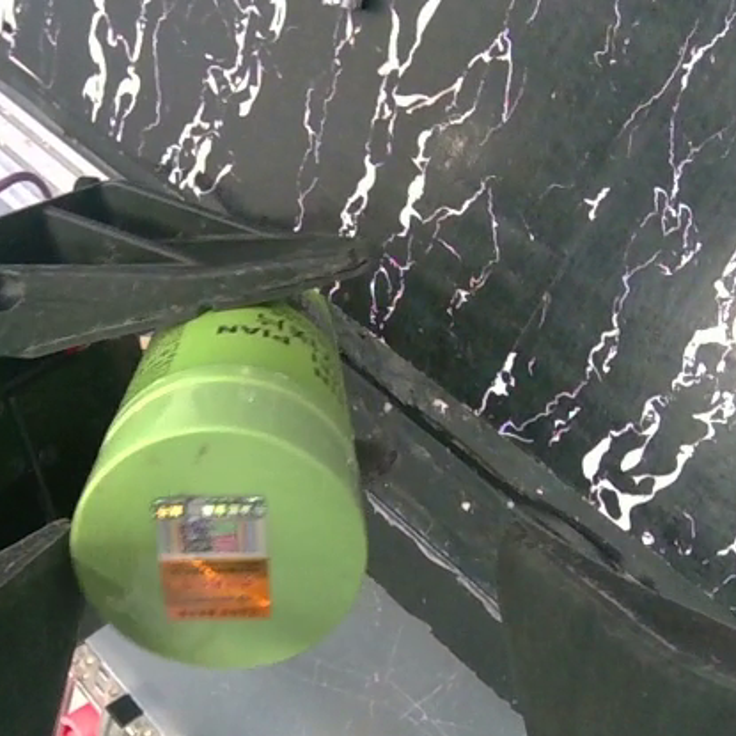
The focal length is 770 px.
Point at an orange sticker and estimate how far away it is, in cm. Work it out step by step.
Location: (217, 589)
Opposite edges: (164, 588), (268, 588)
Size in the image = 268 - 164 = 104 px
Real size ~ 1.8 cm
Distance = focal length * real size / size in the image = 770 * 1.8 / 104 = 13.3 cm
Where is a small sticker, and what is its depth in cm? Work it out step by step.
Location: (211, 527)
Opposite edges: (161, 561), (267, 555)
Size in the image = sqrt((267 - 161)**2 + (561 - 555)**2) = 106 px
Real size ~ 1.8 cm
Distance = focal length * real size / size in the image = 770 * 1.8 / 106 = 13.1 cm
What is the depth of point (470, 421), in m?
0.45
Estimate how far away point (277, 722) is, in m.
0.66
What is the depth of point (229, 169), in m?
0.51
